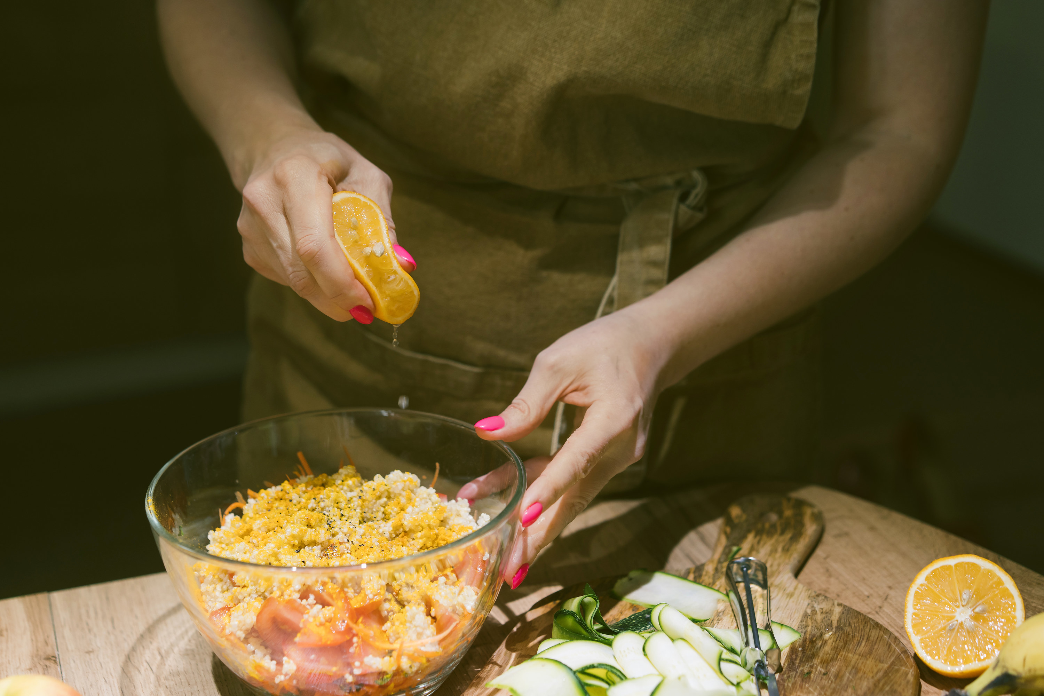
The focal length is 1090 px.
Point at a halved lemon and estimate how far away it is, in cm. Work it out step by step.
Pixel: (374, 257)
Endpoints: (341, 191), (404, 321)
Apparent size = √((404 − 341)² + (321 − 191)²) = 144 px
Physical size ≈ 8.4 cm
Depth = focal length × physical size ÷ apparent size = 1090 × 8.4 ÷ 144 = 63.6 cm
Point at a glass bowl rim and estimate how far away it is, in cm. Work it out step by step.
Pixel: (358, 567)
Endpoints: (145, 510), (524, 491)
Apparent size = √((524 − 145)² + (510 − 491)²) = 379 px
Physical size ≈ 20.7 cm
Depth = focal length × physical size ÷ apparent size = 1090 × 20.7 ÷ 379 = 59.5 cm
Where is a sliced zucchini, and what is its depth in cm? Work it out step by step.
Pixel: (668, 593)
Endpoints: (616, 582), (725, 598)
Apparent size = √((725 − 616)² + (598 − 582)²) = 110 px
Physical size ≈ 7.2 cm
Depth = focal length × physical size ÷ apparent size = 1090 × 7.2 ÷ 110 = 71.3 cm
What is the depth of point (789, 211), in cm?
79.1
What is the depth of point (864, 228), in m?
0.79
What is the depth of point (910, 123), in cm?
78.2
